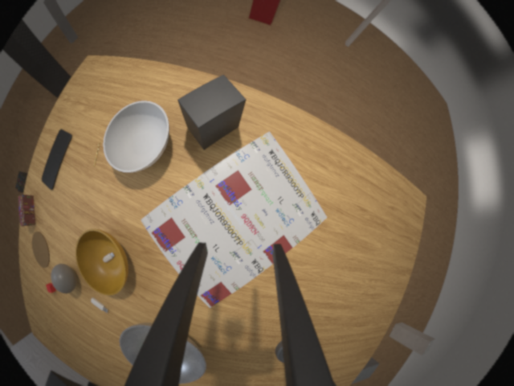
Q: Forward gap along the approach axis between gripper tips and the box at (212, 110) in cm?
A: about 14.5 centimetres
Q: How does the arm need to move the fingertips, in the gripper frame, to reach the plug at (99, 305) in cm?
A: 32.3 centimetres left / 21.9 centimetres down / 1.2 centimetres forward
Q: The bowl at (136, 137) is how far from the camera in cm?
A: about 28.5 centimetres
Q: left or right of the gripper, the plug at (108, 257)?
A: left
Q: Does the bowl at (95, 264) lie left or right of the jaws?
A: left
